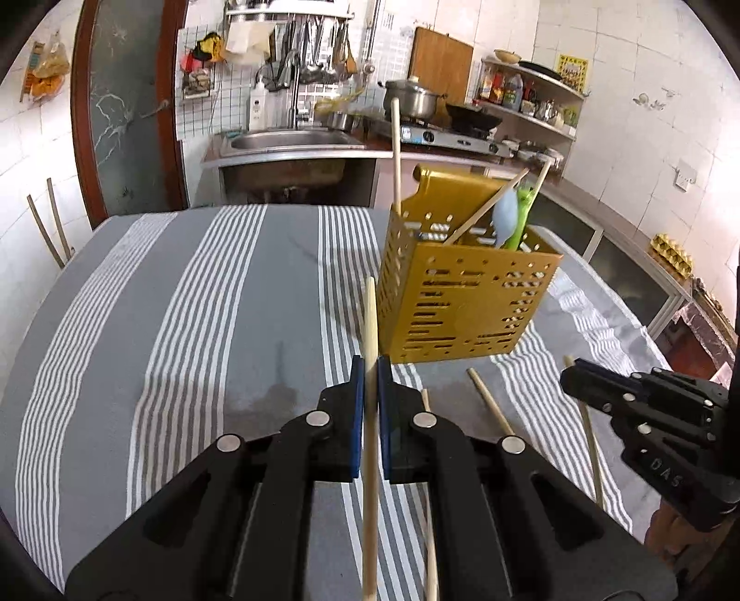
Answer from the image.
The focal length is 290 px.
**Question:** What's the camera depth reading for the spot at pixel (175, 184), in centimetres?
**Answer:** Around 112.1 cm

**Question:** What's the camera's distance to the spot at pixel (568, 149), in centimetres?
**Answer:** Around 140.7 cm

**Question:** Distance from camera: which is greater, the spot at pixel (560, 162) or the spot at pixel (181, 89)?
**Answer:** The spot at pixel (560, 162)

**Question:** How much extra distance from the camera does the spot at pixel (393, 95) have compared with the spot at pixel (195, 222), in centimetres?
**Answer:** Around 61.3 cm

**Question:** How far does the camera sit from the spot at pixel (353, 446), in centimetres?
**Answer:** Around 6.9 cm

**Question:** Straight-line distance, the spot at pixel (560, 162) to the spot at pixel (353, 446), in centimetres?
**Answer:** Around 208.2 cm

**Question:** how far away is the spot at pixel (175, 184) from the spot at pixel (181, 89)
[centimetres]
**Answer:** Around 49.6 cm

